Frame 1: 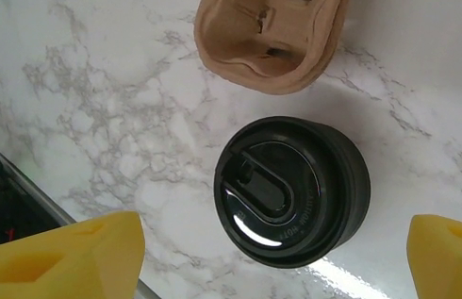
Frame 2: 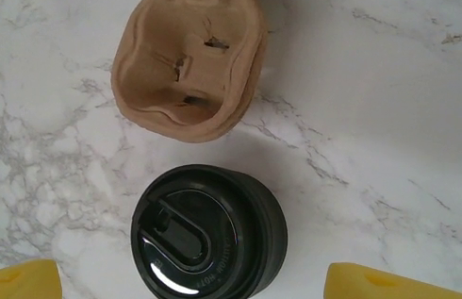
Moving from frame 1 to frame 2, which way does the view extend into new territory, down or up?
Up
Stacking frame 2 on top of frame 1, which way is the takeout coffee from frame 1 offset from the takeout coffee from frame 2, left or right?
Right
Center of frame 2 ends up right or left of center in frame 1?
Right
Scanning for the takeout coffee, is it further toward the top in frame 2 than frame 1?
No
